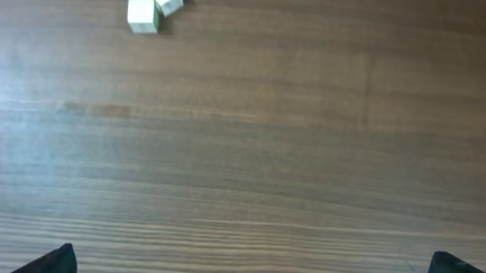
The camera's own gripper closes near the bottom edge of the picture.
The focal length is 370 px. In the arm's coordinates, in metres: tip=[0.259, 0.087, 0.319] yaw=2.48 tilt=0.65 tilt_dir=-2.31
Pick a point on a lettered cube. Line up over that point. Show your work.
Lettered cube: at (144, 16)
Where the gripper would land: (236, 227)
Offset right in the image ≈ -0.114 m
Offset up in the image ≈ 0.246 m
Image right, in the arm's axes = (cos(yaw), sin(yaw)) = (cos(2.48), sin(2.48)) = (-0.789, 0.614)
Image up, in the arm's axes = (-sin(yaw), cos(yaw)) = (-0.614, -0.789)
Move = offset right * image right + offset up * image up = -0.114 * (-0.789, 0.614) + 0.246 * (-0.614, -0.789) = (-0.061, -0.264) m
Goal = tip + move = (0.259, 0.087) + (-0.061, -0.264) = (0.198, -0.177) m
Distance to move = sqrt((-0.061)^2 + (-0.264)^2) = 0.271 m
Lined up before the move (within 0.02 m)? 0.271 >= 0.02, so no
